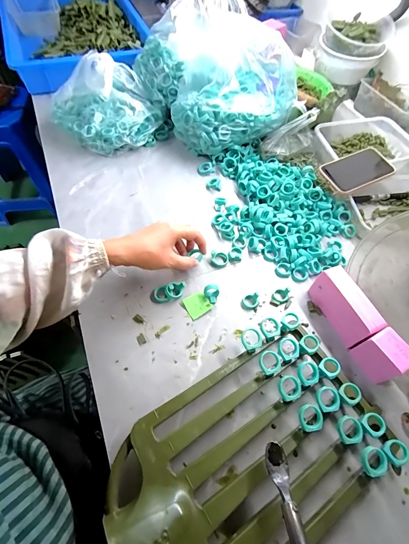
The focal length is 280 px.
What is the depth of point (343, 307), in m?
0.41
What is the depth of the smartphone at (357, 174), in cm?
56.9
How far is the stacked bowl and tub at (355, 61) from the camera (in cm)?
73.1
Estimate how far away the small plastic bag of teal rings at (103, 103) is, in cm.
61.6
